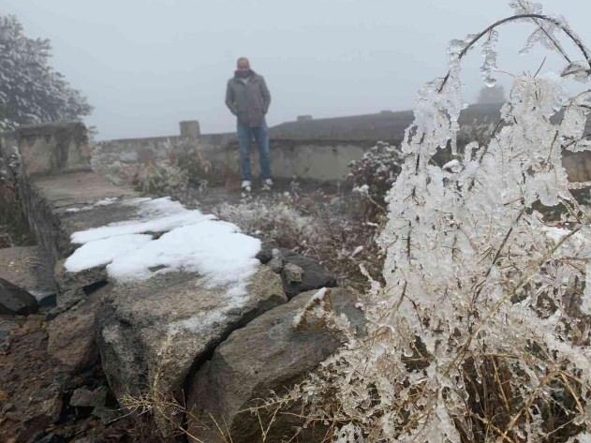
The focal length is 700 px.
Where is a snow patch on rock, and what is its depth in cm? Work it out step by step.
Location: (170, 248)
Edge pixels: (71, 239), (255, 256)
Apparent size = sqrt((255 - 71)**2 + (256 - 239)**2) = 185 px
Actual size ~ 76.5 cm
Distance from the camera = focal length * actual size / apparent size = 700 * 76.5 / 185 = 289.5 cm
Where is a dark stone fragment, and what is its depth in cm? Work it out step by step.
Location: (308, 274)
Edge pixels: (284, 267), (335, 286)
Apparent size = sqrt((335 - 284)**2 + (286 - 267)**2) = 54 px
Actual size ~ 21.6 cm
Distance from the camera = focal length * actual size / apparent size = 700 * 21.6 / 54 = 280.0 cm
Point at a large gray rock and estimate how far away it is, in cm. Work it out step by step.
Location: (171, 327)
Edge pixels: (102, 361), (278, 278)
Apparent size = sqrt((278 - 102)**2 + (361 - 278)**2) = 195 px
Actual size ~ 64.3 cm
Distance from the camera = focal length * actual size / apparent size = 700 * 64.3 / 195 = 230.8 cm
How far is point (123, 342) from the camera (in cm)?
234.0
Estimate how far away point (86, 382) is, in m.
2.657
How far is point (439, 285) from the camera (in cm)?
171.1
